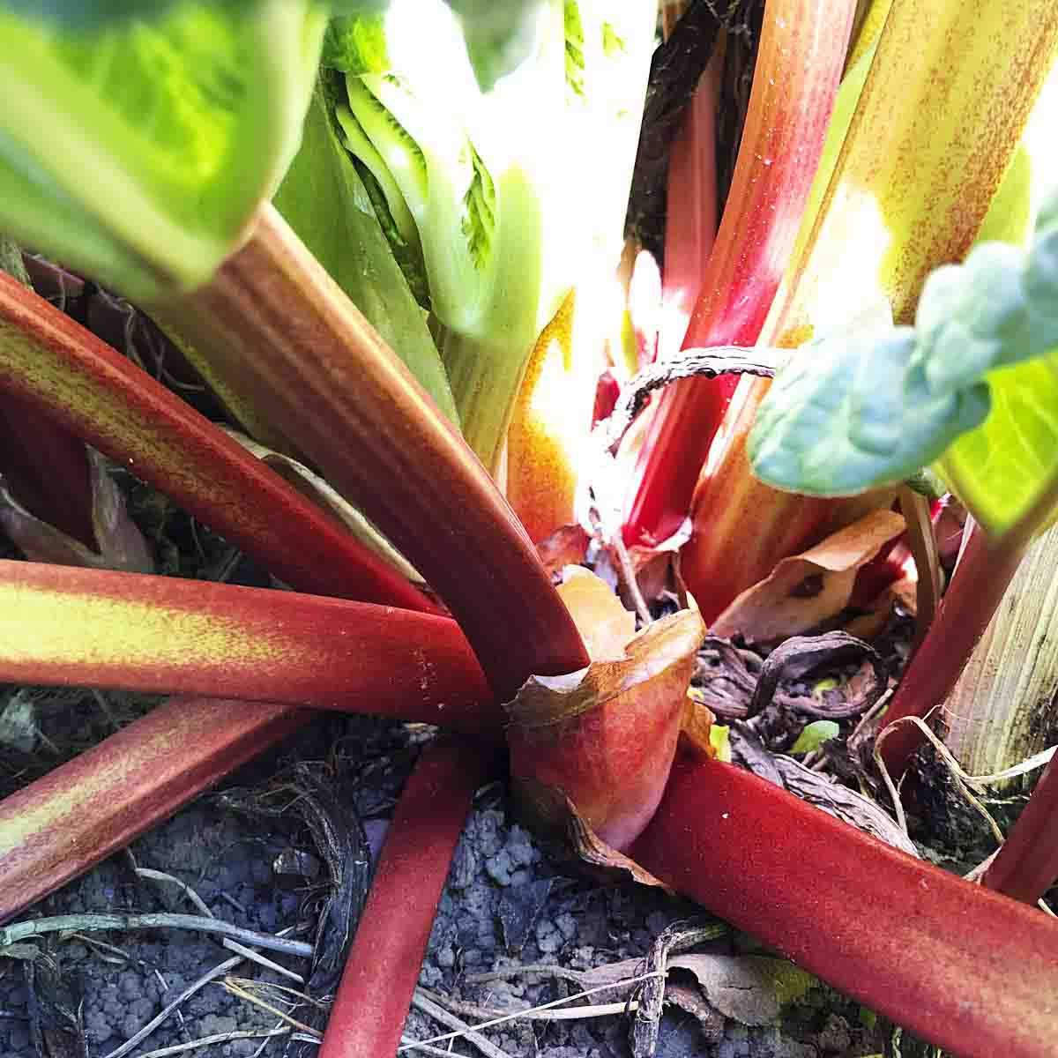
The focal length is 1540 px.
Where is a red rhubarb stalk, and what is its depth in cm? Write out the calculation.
Pixel: (381, 449)
Endpoints: (233, 258), (562, 668)
Size in pixels = √((562 - 233)² + (668 - 258)²) = 526 px
Real size ≈ 13.6 cm
Distance from the camera = focal length × real size / size in pixels = 1540 × 13.6 / 526 = 39.8 cm
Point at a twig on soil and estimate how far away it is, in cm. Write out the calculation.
Pixel: (529, 1010)
Endpoints: (419, 994), (635, 1009)
Size in pixels = √((635 - 419)² + (1009 - 994)²) = 217 px
Real size ≈ 6.5 cm
Distance from the camera = focal length × real size / size in pixels = 1540 × 6.5 / 217 = 46.1 cm
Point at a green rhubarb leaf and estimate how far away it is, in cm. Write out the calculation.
Pixel: (358, 249)
Endpoints: (307, 118), (453, 420)
Size in pixels = √((453 - 307)² + (420 - 118)²) = 335 px
Real size ≈ 11.2 cm
Distance from the camera = focal length × real size / size in pixels = 1540 × 11.2 / 335 = 51.5 cm
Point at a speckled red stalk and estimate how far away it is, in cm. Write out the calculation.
Pixel: (949, 642)
Endpoints: (885, 765), (1004, 545)
Size in pixels = √((1004 - 885)² + (765 - 545)²) = 250 px
Real size ≈ 7.6 cm
Distance from the camera = focal length × real size / size in pixels = 1540 × 7.6 / 250 = 46.8 cm
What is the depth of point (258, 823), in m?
0.51
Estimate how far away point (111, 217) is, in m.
0.32
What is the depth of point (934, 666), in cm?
48.0
